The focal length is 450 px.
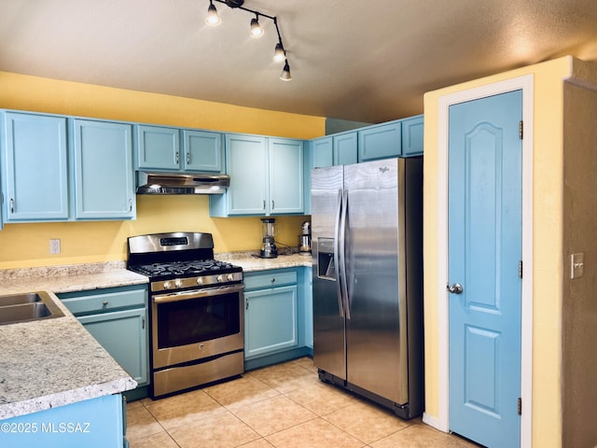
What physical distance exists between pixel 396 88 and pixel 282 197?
1.43 m

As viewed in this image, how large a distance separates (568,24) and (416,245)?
5.11ft

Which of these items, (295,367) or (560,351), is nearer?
(560,351)

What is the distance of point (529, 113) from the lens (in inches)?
91.4

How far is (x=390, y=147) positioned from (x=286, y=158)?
3.71ft

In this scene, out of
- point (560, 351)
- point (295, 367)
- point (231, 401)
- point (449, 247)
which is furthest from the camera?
point (295, 367)

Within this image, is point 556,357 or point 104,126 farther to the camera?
point 104,126

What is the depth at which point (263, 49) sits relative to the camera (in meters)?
2.91

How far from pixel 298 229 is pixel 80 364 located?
347 cm

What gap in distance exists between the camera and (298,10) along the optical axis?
2.38 m

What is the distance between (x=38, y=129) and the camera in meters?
3.08

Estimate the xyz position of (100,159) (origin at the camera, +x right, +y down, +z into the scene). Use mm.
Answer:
(-1467, -480, 3320)

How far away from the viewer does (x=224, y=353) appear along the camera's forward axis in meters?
3.64

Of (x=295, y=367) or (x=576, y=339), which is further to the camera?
(x=295, y=367)

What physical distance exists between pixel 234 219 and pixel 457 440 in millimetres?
2684

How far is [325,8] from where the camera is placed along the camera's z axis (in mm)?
2365

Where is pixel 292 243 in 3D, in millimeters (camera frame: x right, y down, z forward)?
(-66, 207, 4859)

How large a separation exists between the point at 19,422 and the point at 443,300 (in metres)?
2.25

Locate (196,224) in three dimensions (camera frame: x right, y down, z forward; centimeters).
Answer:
(-94, 0, 414)

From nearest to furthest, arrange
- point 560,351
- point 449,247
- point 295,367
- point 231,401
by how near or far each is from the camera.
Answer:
point 560,351
point 449,247
point 231,401
point 295,367

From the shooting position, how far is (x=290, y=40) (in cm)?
279

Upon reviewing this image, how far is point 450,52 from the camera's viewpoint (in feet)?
9.94

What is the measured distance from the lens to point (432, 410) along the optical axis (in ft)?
9.36
